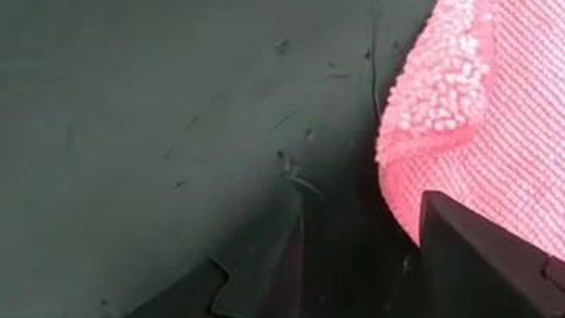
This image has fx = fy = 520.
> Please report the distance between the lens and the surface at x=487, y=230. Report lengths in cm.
8.3cm
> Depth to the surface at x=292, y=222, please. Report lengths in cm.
9.0cm
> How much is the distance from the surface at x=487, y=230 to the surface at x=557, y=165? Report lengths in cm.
5.4cm
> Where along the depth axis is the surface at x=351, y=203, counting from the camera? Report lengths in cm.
13.1cm
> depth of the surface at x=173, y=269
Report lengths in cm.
13.2cm
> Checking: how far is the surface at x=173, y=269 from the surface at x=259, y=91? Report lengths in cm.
4.9cm
